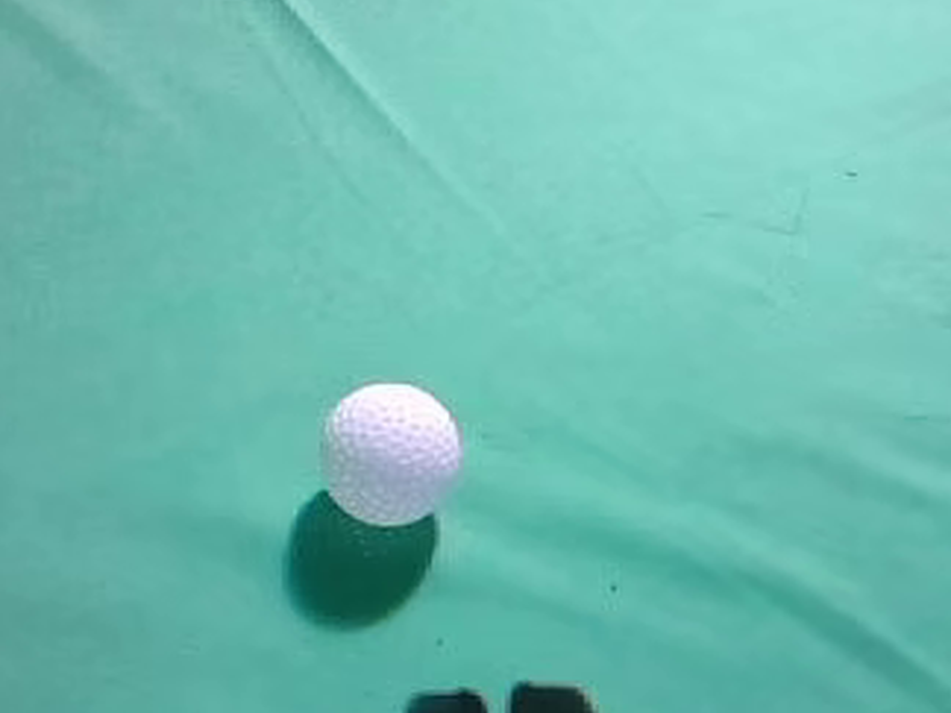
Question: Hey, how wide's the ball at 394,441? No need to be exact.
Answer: In reality, the ball at 394,441 is 4 centimetres wide.

